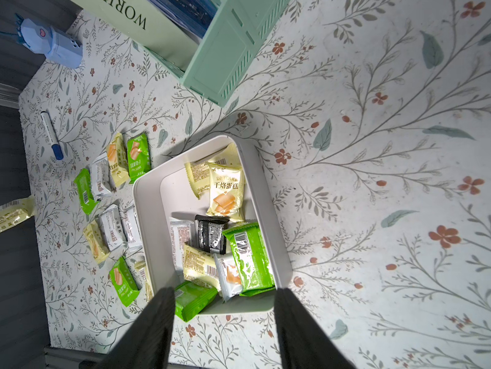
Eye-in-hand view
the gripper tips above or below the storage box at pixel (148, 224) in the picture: below
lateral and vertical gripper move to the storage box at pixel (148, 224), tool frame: left 0.123 metres; down 0.111 metres
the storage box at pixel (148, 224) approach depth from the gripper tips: 0.195 metres
